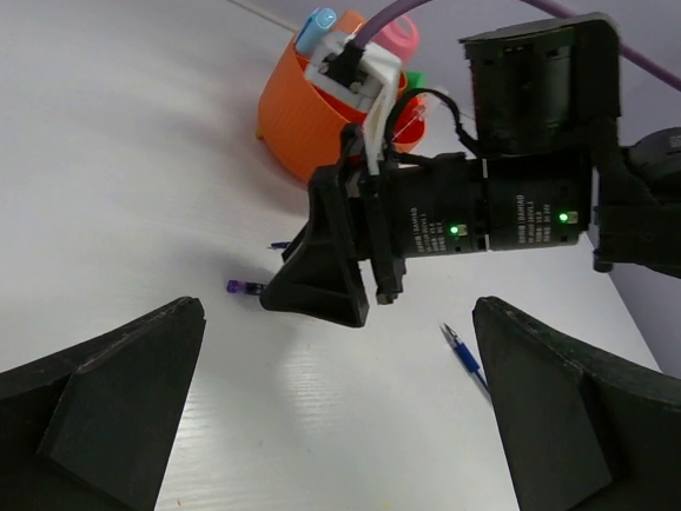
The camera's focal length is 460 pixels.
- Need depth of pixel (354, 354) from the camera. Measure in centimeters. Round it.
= 37
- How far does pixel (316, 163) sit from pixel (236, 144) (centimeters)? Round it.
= 8
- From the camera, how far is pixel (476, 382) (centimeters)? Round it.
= 43
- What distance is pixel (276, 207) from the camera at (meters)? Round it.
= 0.41
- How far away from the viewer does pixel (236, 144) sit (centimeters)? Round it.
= 42
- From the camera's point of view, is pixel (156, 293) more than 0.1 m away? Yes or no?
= Yes.
